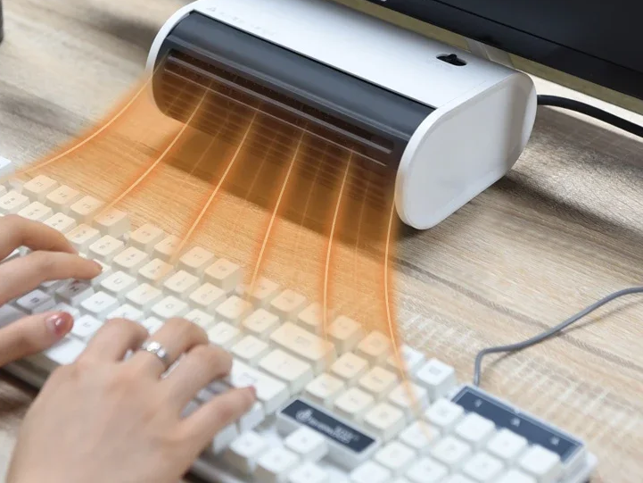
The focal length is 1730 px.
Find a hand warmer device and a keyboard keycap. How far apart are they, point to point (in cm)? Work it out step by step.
Hand warmer device: at (353, 88), depth ~ 90.4 cm
Keyboard keycap: at (304, 345), depth ~ 78.9 cm
Offset across the image ~ 12.2 cm
Depth offset = 90.4 - 78.9 = 11.5 cm
Straight-line distance = sqrt(offset across the image**2 + depth offset**2) = sqrt(12.2**2 + 11.5**2) = 16.8 cm
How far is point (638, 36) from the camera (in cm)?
86.5
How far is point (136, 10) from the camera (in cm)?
111.7
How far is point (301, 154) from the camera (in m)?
0.934
